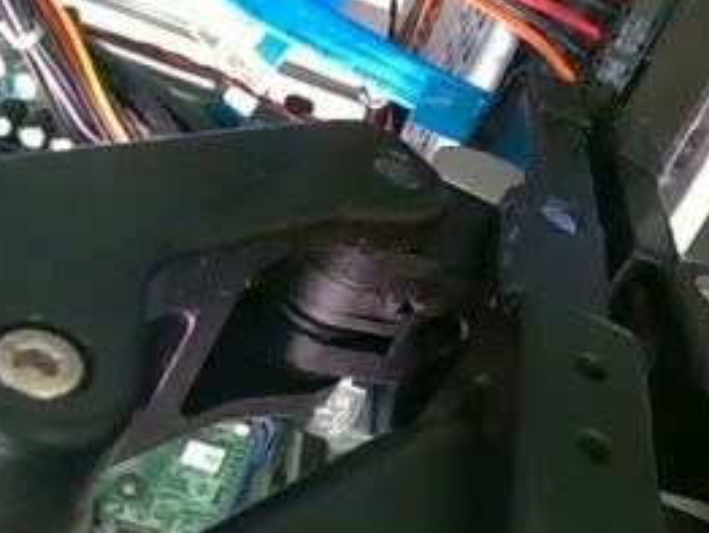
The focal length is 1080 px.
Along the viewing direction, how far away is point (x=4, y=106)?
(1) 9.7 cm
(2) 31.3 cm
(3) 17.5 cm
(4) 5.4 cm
(2) 31.3 cm
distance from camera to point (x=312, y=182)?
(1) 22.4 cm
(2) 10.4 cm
(2) 10.4 cm
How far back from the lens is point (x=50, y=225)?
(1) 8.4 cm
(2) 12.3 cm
(1) 8.4 cm
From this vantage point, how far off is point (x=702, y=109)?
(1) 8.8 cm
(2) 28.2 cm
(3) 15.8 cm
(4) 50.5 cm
(3) 15.8 cm
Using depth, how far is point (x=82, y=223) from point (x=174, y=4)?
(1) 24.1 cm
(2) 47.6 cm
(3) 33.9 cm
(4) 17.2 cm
(1) 24.1 cm
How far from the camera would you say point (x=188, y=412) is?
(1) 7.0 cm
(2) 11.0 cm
(2) 11.0 cm
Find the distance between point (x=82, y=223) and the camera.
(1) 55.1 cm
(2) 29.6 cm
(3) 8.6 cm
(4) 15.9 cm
(3) 8.6 cm
